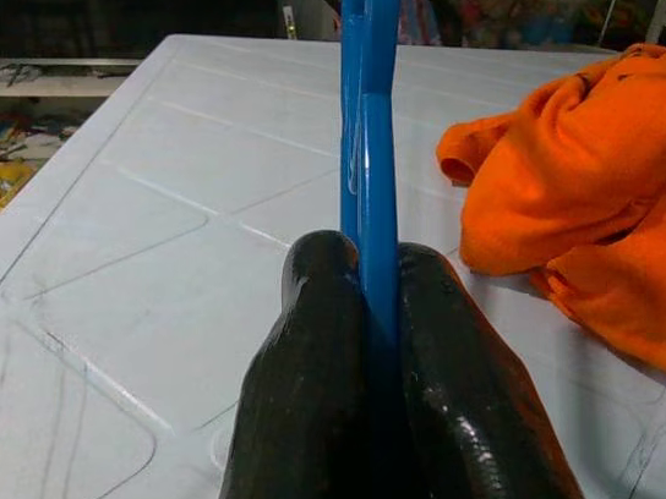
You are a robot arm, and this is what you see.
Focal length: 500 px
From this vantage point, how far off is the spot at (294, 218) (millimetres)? Approximately 290 mm.
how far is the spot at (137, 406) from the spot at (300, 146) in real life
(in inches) Approximately 9.6 in.
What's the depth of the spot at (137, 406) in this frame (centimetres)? Approximately 17.8 cm.
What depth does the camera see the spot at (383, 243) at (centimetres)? Approximately 8.2 cm.
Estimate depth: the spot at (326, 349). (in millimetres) Approximately 64 mm.
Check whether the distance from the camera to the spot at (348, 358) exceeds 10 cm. No.
